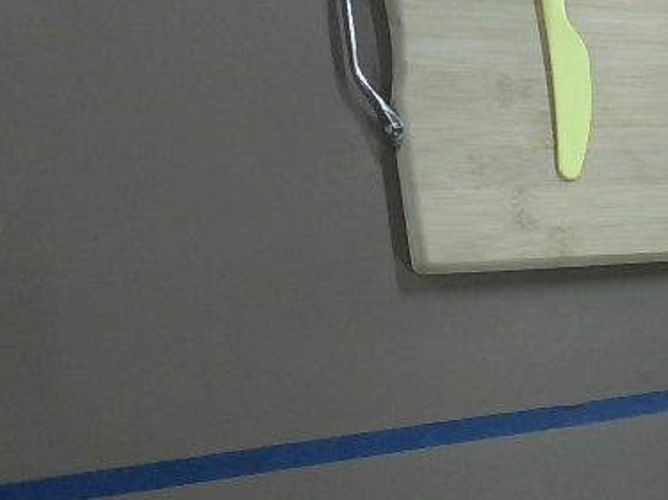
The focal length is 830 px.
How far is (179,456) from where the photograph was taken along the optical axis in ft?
1.077

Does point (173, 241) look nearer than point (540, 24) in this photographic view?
Yes

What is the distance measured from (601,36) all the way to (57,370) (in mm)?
295

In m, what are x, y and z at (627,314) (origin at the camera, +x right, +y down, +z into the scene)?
(0.142, 0.031, 0.388)

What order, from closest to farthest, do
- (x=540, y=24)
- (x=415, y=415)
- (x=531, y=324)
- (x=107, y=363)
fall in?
(x=107, y=363) → (x=415, y=415) → (x=531, y=324) → (x=540, y=24)

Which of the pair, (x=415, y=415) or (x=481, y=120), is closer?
(x=415, y=415)

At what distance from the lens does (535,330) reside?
0.375 meters

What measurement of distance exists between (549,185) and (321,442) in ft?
0.511

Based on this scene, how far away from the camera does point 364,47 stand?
0.388 m

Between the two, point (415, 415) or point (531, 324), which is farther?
point (531, 324)

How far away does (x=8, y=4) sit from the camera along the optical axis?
0.358m

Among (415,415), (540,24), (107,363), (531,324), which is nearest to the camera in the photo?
(107,363)

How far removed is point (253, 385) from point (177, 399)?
30mm

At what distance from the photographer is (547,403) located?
367mm

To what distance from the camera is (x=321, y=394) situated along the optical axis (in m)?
0.346

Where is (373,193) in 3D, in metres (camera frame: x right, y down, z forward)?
(0.018, -0.026, 0.374)

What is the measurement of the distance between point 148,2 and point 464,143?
0.152 m

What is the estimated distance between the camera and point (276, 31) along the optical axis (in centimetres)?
38.3

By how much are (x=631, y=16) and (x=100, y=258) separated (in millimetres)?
285

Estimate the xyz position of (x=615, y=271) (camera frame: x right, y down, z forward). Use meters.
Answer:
(0.137, 0.010, 0.393)

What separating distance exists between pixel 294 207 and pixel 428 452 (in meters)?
0.120

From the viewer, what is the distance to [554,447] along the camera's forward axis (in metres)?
0.363

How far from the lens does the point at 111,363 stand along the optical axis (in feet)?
1.087
